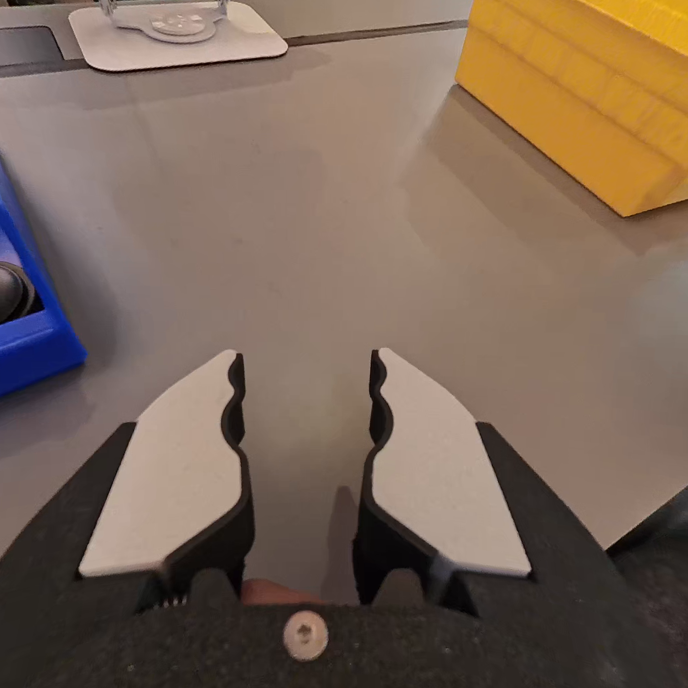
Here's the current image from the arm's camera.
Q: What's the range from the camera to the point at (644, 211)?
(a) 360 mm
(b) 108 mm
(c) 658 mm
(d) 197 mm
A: a
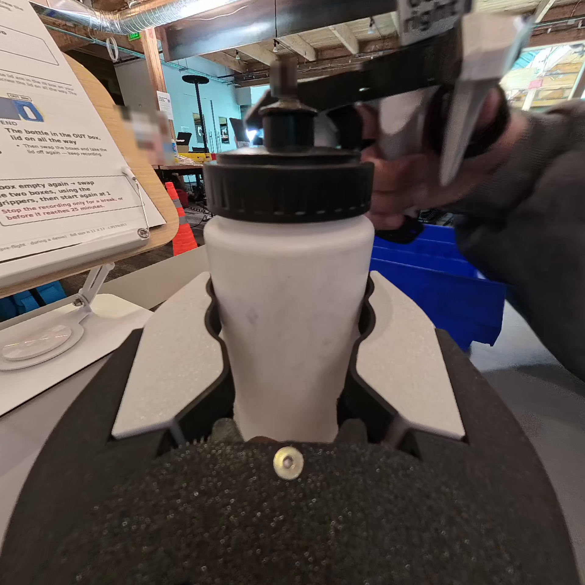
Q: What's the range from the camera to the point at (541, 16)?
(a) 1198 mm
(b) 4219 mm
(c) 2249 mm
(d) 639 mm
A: b
